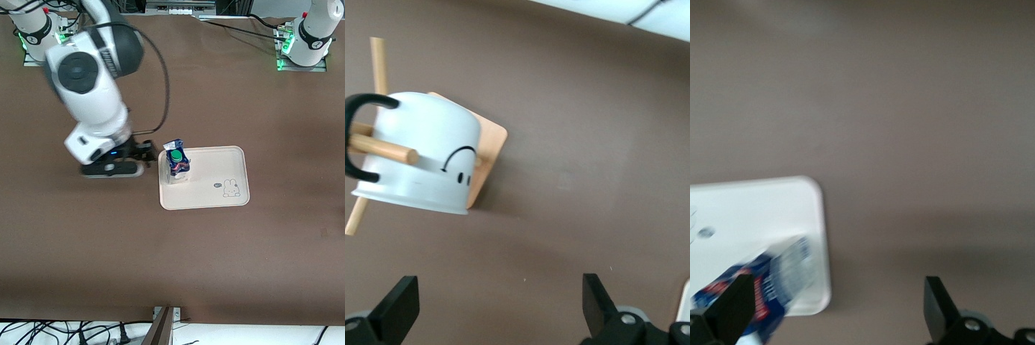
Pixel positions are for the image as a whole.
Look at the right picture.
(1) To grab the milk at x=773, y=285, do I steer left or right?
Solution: Left.
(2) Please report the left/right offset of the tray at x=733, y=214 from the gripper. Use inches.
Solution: 7.6 in left.
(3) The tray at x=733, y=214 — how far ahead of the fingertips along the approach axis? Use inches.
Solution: 11.8 in.
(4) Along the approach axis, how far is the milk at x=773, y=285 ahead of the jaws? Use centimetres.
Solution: 14.3 cm.
